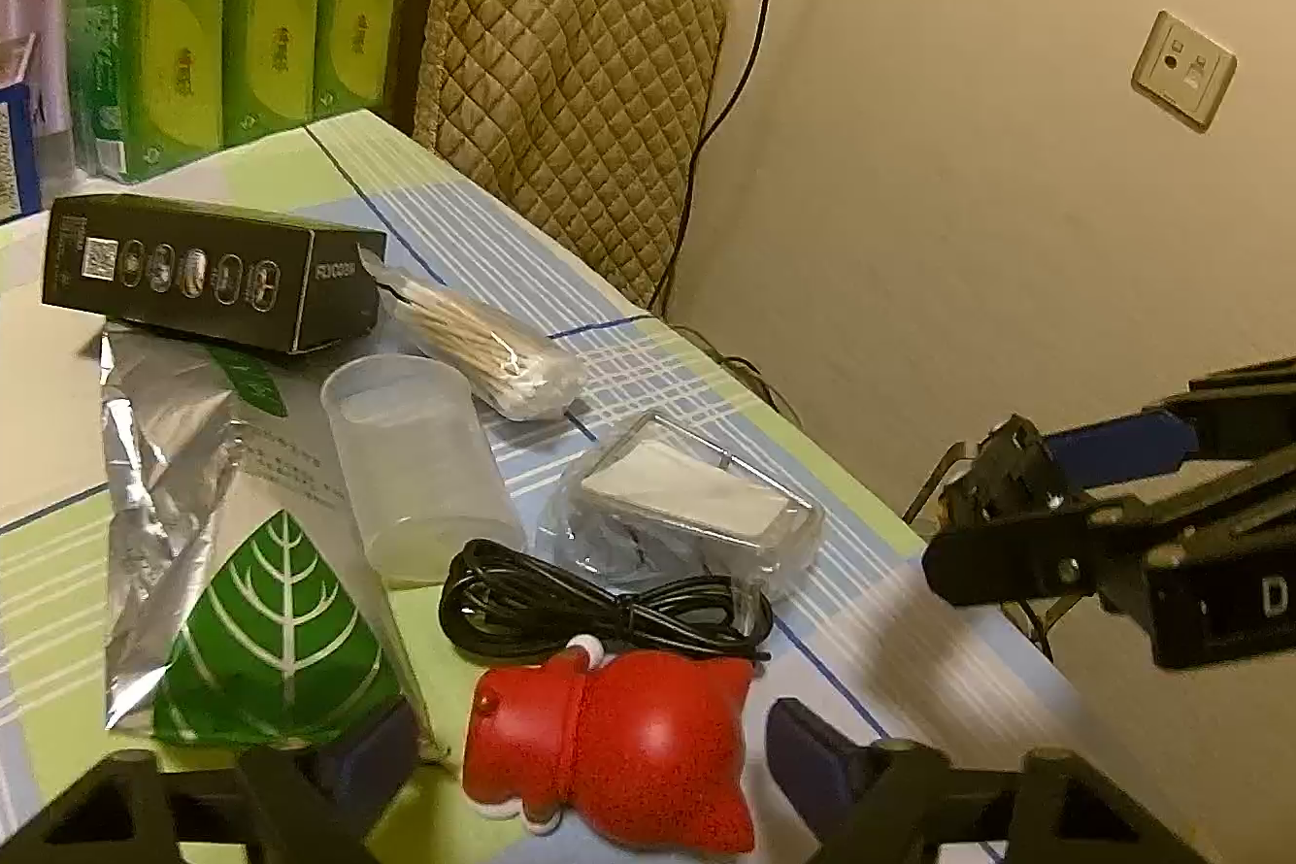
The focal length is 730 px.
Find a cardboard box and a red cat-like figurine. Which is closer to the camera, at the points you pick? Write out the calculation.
Cardboard box: at (272, 8), depth: about 35.9 cm
Red cat-like figurine: at (639, 740), depth: about 15.3 cm
Comparison: 15.3 < 35.9
Answer: red cat-like figurine
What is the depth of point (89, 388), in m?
0.24
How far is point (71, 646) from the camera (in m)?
0.17
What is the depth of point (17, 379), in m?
0.23
